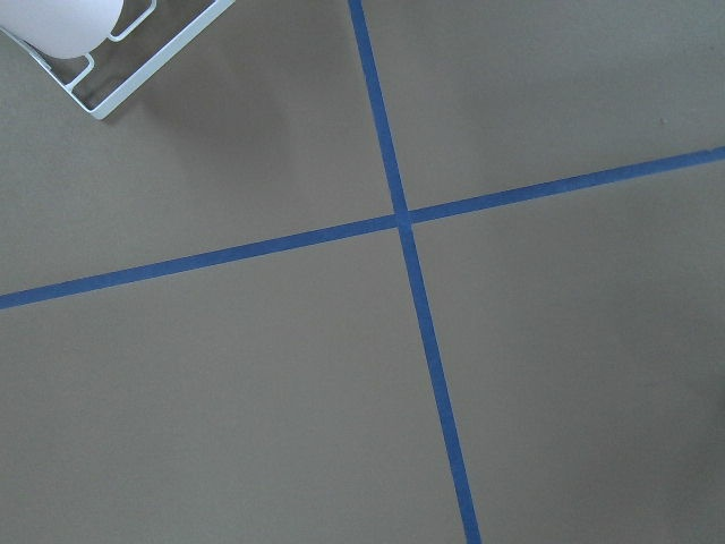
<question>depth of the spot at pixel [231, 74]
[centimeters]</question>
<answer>40 centimeters</answer>
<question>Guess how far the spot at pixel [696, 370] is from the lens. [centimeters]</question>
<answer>38 centimeters</answer>
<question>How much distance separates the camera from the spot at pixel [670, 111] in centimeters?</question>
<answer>39 centimeters</answer>
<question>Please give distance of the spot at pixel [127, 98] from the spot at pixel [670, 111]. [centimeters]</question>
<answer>41 centimeters</answer>
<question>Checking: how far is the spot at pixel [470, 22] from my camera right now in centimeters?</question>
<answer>40 centimeters</answer>
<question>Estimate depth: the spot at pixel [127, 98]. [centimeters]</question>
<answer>40 centimeters</answer>
